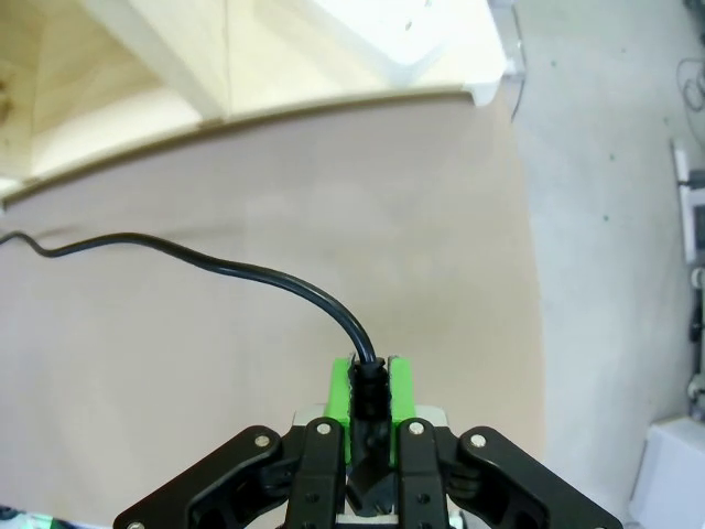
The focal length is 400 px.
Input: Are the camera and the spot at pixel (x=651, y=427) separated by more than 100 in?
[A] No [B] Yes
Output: [A]
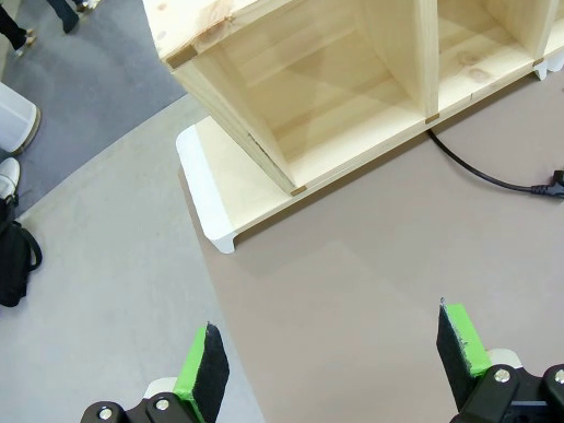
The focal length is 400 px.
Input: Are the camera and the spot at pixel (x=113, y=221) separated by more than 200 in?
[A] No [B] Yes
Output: [A]
